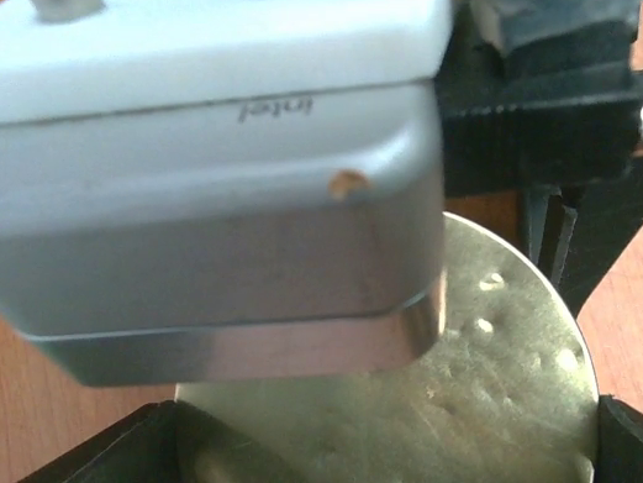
* **the round metal lid @ (460,450) left or right of hand:** right
